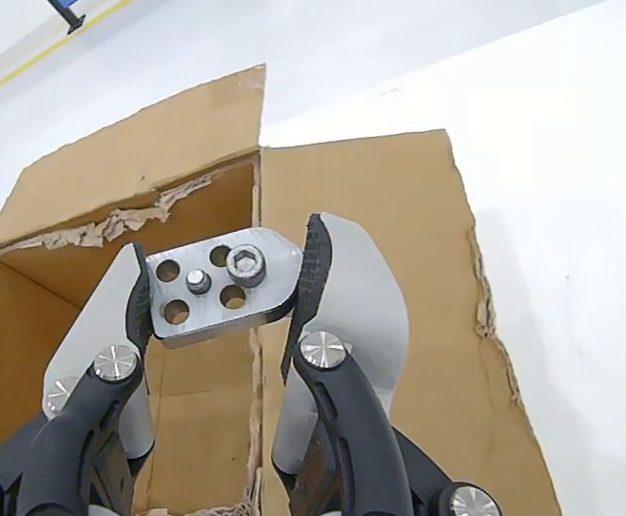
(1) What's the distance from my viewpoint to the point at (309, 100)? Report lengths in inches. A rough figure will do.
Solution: 59 in
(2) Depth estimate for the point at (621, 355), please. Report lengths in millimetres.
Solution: 331 mm
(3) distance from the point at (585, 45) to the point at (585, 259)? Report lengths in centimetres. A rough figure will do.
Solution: 23 cm
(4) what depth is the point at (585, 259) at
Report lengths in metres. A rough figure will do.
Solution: 0.37 m
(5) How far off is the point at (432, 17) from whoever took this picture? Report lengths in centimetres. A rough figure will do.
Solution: 148 cm
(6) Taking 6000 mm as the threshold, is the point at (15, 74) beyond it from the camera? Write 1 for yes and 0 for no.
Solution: 0
